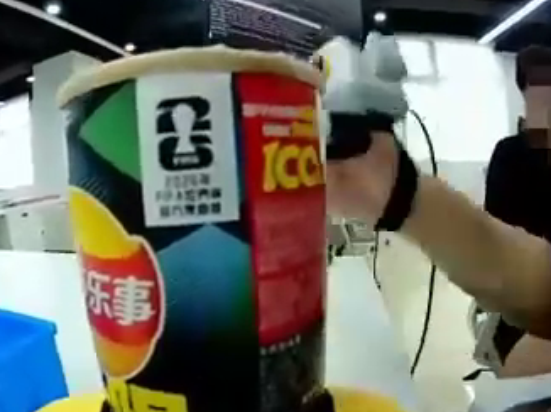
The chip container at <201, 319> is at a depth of 6.3 centimeters.
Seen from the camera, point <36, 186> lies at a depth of 385.1 centimeters.
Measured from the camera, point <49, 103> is 371.5 centimeters away.
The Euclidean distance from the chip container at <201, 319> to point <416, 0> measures 404.8 centimeters.
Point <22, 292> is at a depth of 48.1 centimeters.
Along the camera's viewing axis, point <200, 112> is 6.0 centimeters out.
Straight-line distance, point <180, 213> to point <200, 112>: 1.8 centimeters.
